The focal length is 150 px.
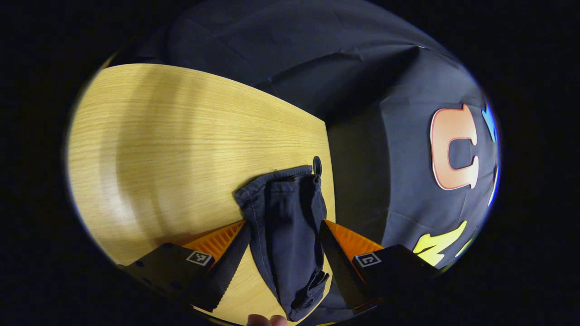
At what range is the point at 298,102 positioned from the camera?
18.68 inches

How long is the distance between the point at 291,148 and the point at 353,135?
247mm

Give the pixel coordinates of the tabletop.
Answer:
(149, 149)

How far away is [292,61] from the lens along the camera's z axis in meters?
0.34

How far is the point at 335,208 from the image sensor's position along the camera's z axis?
460mm

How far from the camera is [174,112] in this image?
90 mm

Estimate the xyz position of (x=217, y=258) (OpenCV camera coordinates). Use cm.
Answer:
(-4.8, 7.1, 6.9)

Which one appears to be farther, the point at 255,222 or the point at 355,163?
the point at 355,163

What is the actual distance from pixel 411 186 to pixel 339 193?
24.0cm

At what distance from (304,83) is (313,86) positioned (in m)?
0.03

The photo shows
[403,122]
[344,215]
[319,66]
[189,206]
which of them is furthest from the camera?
[344,215]

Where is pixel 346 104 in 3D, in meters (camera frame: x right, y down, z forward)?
(0.182, -0.218, 0.394)

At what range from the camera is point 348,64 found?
320 mm

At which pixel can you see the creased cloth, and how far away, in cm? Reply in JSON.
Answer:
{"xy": [281, 59], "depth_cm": 32.5}

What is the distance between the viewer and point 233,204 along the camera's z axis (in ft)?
0.46

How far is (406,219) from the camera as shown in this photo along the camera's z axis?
0.31 metres

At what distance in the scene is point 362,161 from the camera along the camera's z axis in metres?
0.39

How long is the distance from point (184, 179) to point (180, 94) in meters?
0.09

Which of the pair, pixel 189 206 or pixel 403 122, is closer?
pixel 189 206
